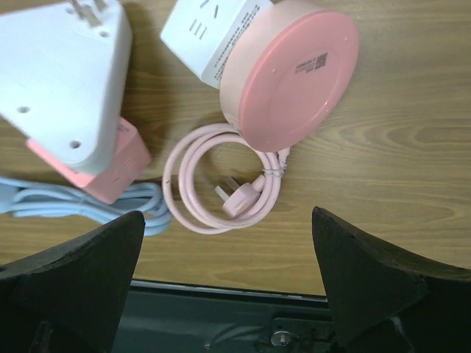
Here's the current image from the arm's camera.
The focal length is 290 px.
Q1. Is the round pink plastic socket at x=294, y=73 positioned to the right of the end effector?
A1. yes

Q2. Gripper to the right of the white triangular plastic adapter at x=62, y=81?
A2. yes

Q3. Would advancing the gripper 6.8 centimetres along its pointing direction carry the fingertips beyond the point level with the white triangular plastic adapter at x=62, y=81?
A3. no

